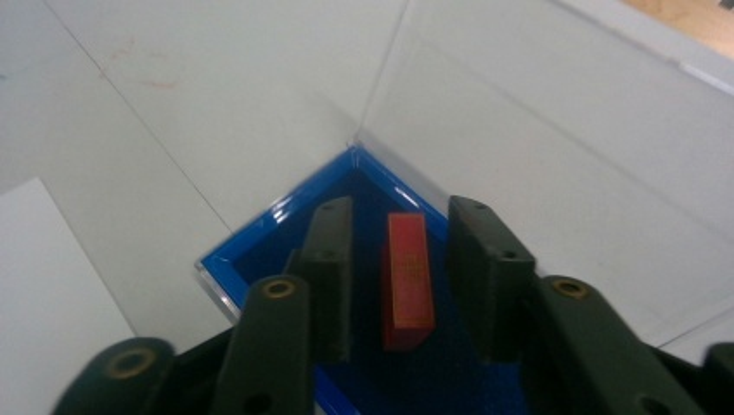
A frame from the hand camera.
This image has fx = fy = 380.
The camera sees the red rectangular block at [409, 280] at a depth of 4 inches.
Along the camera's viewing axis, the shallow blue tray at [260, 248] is 6 inches out.
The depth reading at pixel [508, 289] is 3 inches.
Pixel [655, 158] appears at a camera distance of 8 inches.
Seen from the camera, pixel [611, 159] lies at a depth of 8 inches.
